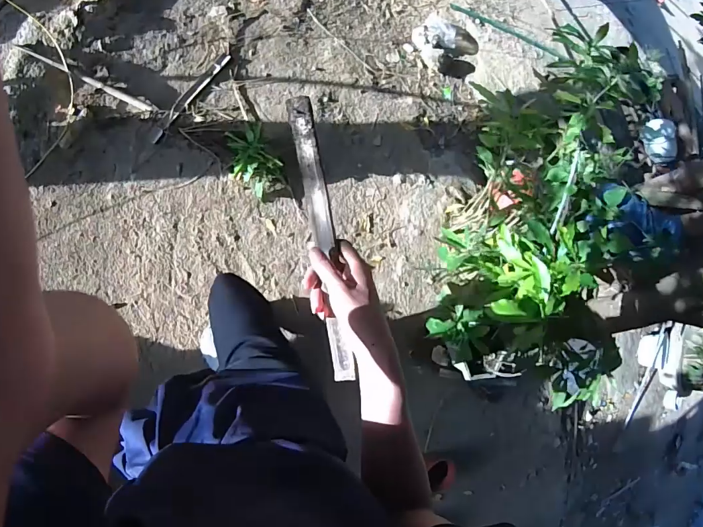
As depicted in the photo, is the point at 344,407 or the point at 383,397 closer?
the point at 383,397

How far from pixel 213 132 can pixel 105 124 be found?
1.382ft

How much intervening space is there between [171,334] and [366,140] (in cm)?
107.3

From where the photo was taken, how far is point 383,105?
1.663m

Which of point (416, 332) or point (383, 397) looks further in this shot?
point (416, 332)

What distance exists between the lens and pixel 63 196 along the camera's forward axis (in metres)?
1.188

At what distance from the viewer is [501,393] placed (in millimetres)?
1819

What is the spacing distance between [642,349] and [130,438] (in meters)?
2.908

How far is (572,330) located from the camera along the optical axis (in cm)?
134.6

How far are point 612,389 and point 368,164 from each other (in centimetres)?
207.6

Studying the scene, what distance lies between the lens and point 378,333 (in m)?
0.460

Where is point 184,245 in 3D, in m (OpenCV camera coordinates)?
(-0.595, -0.063, 1.372)

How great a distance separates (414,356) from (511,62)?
1539mm

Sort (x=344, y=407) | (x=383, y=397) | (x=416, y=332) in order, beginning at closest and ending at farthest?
(x=383, y=397)
(x=344, y=407)
(x=416, y=332)

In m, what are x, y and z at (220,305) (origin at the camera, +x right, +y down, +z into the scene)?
(-0.269, 0.087, 0.808)

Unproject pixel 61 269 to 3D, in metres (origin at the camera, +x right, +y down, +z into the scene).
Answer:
(-1.025, 0.027, 1.193)

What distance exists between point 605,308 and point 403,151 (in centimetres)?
101.4

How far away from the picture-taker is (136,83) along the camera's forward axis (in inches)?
50.68

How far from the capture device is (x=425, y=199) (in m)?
1.675

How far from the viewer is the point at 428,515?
38.1 cm

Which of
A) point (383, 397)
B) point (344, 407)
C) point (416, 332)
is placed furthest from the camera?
point (416, 332)

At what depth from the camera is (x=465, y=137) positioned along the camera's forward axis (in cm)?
181.3
